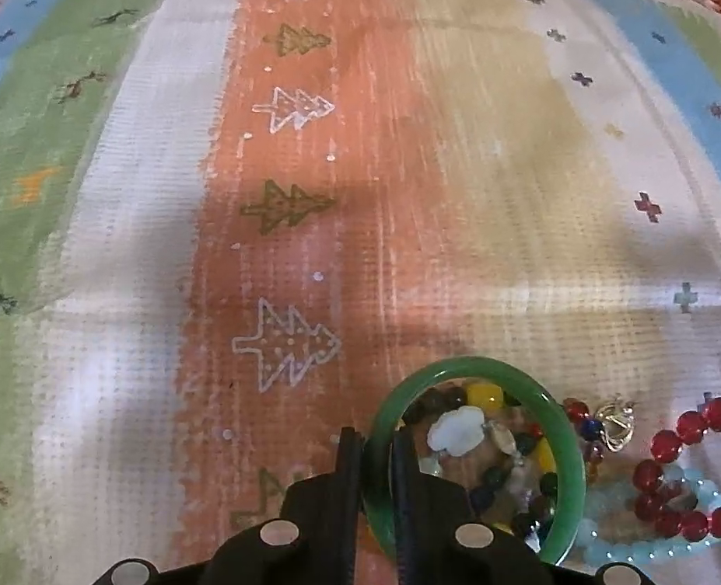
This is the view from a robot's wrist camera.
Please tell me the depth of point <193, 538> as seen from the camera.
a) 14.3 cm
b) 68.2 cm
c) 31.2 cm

a)

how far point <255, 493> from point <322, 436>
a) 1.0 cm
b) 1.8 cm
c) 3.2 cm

c)

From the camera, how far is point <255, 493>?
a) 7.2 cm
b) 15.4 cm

b)

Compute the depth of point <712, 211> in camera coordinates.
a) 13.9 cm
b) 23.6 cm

b)

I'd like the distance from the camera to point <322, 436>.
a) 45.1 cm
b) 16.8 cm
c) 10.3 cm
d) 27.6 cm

b)

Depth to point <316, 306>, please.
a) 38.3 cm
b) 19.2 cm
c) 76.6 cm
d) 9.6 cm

b)

